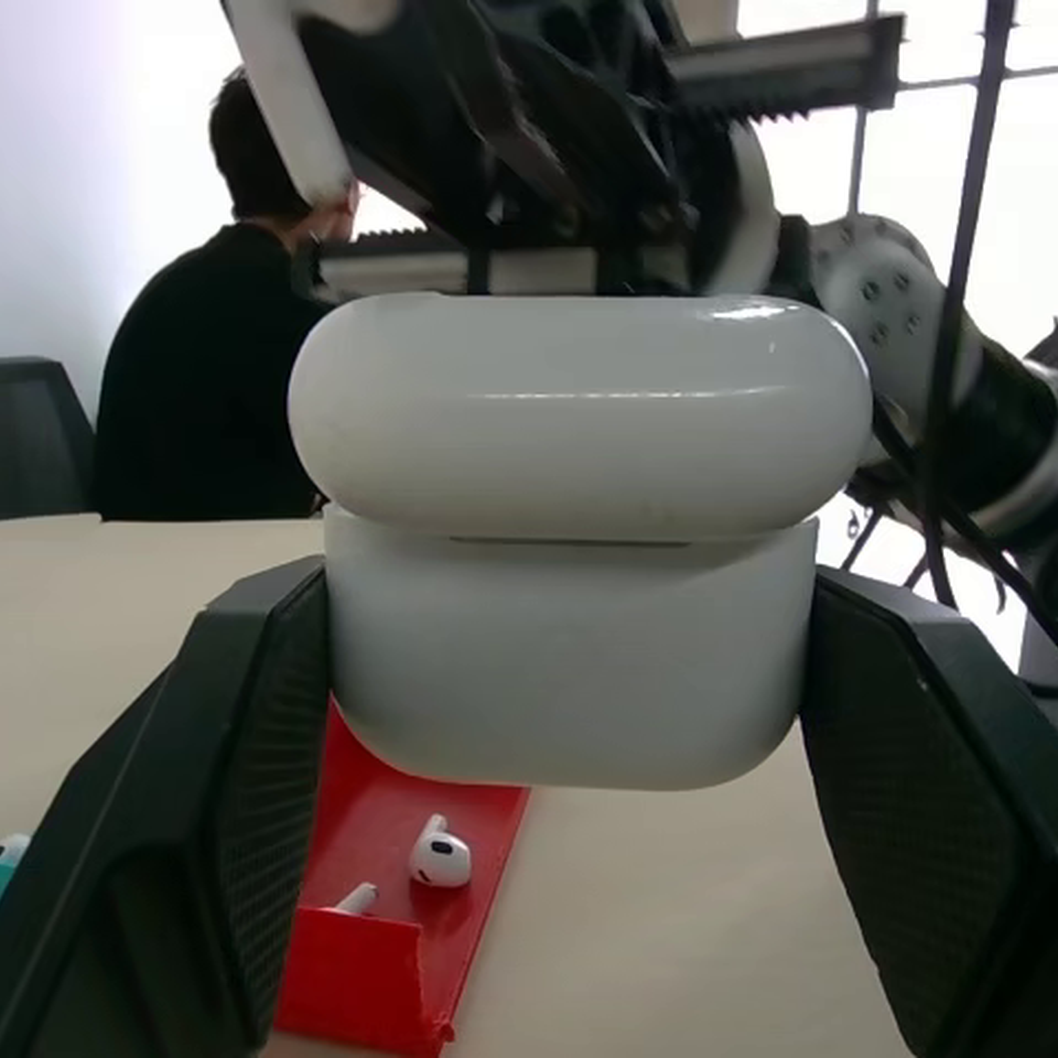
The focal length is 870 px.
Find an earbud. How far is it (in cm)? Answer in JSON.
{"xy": [441, 860], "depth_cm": 26.1}
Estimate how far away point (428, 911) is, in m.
0.26
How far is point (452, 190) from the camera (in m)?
0.12
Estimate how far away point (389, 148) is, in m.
0.11
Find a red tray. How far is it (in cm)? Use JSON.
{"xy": [373, 979], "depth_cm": 19.9}
